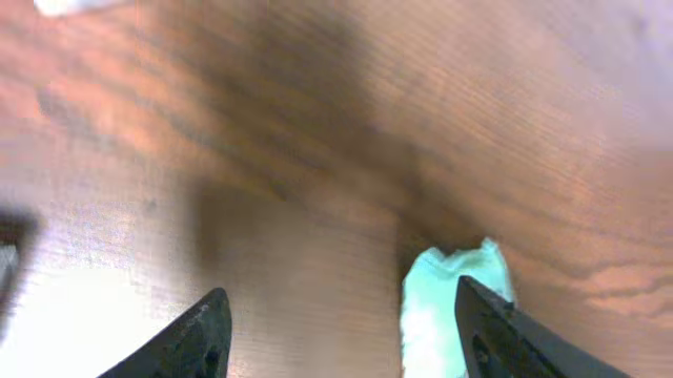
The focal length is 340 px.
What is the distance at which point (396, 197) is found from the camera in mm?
191

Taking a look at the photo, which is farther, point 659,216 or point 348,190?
point 659,216

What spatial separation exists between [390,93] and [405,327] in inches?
5.09

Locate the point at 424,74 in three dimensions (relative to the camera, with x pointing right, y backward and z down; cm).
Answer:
(5.5, -20.7, -6.9)

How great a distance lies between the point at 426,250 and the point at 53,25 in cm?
20.0

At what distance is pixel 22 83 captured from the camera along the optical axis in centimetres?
12.4

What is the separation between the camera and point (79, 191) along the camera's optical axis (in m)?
0.13

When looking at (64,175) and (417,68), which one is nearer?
(64,175)

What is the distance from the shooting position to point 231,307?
14.9cm

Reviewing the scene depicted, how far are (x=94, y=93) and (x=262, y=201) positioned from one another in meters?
0.08

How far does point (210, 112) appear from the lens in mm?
151

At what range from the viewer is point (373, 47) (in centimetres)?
19.3

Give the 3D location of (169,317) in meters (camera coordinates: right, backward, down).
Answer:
(-0.067, -0.138, 0.053)

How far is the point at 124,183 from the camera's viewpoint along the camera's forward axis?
13.5cm

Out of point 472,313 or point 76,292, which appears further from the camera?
point 76,292

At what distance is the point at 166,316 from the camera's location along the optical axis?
0.451ft

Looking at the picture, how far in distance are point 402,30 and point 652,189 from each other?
0.30m
